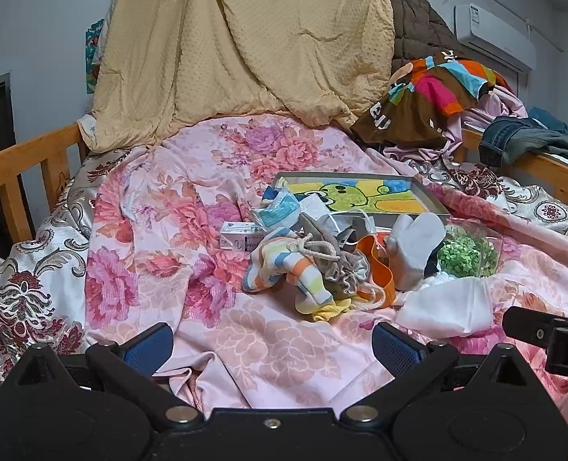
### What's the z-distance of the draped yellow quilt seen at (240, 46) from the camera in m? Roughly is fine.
Around 1.06 m

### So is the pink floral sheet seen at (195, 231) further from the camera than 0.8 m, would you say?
No

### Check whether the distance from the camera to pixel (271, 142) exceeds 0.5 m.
Yes

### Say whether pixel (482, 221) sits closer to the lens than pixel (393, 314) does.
No

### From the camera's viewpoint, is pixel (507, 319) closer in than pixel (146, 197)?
Yes

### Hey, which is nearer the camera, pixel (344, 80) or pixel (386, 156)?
Pixel (386, 156)

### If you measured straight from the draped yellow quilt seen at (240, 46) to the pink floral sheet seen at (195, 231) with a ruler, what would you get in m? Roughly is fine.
Around 0.97 m

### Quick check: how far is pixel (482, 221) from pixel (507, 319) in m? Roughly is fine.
Around 0.48 m

